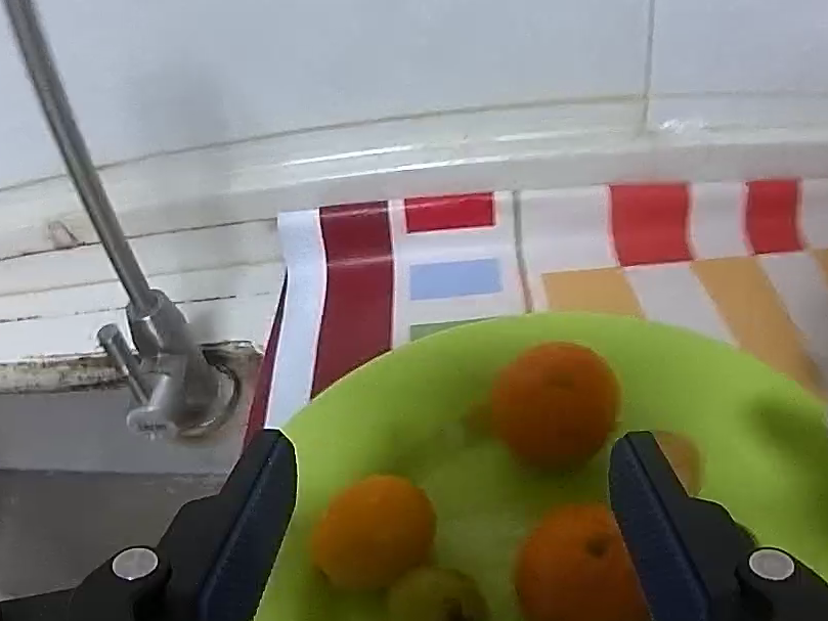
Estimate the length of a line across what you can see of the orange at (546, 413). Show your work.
Actual size ≈ 4.1 cm
Endpoints: (509, 452), (600, 358)
Apparent size = √((600 - 509)² + (452 - 358)²) = 131 px
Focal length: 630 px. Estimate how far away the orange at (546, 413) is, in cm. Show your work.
Depth = focal length · actual size / apparent size = 630 · 4.1 / 131 = 19.7 cm
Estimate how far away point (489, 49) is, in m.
0.263
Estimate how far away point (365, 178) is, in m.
0.285
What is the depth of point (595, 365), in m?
0.194
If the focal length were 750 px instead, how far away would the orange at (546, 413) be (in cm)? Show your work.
Depth = focal length · actual size / apparent size = 750 · 4.1 / 131 = 23.5 cm
